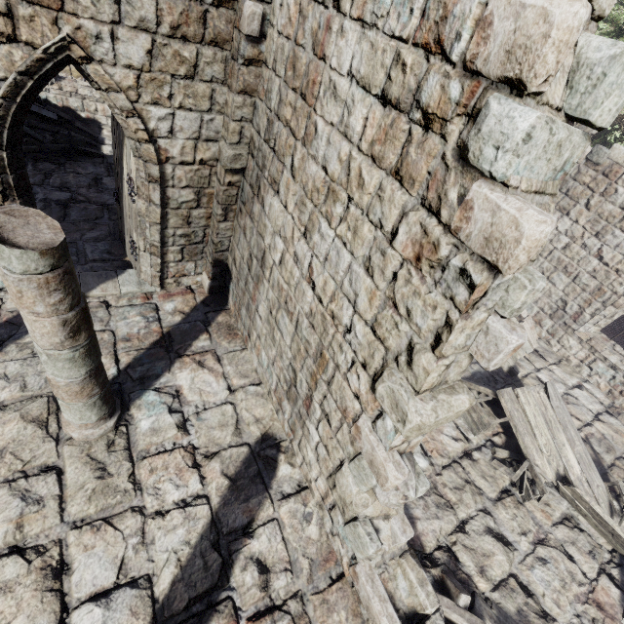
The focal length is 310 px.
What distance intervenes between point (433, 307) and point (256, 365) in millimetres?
4339

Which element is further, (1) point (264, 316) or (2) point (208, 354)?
(2) point (208, 354)

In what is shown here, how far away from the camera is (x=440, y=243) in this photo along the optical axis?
2.34 metres

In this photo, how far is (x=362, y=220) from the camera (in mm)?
3047

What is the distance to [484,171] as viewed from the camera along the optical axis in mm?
1959

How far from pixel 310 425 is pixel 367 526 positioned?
1.41 m

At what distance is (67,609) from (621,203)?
13.6 m

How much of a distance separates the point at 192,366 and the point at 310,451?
8.99 ft

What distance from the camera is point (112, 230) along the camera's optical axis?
7859mm

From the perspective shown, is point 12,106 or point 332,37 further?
point 12,106

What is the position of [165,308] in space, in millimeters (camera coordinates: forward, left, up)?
(6637, 3121, 73)

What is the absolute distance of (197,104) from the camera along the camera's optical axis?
191 inches

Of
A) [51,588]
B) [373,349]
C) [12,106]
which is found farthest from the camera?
[12,106]

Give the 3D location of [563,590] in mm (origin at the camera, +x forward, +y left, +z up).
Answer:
(5000, -4023, -4461)

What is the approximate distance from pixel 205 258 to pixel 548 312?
10.6 metres

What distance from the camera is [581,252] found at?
9.24m

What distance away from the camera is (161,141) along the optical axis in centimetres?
498

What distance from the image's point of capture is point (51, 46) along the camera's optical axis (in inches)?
147

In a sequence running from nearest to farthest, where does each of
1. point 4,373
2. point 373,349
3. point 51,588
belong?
point 373,349 < point 51,588 < point 4,373

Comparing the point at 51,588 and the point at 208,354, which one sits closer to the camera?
the point at 51,588

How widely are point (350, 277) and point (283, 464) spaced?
3.51 metres

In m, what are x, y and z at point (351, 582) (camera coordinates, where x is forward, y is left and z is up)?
(4.21, -0.53, -3.65)

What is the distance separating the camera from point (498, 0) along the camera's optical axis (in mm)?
1773
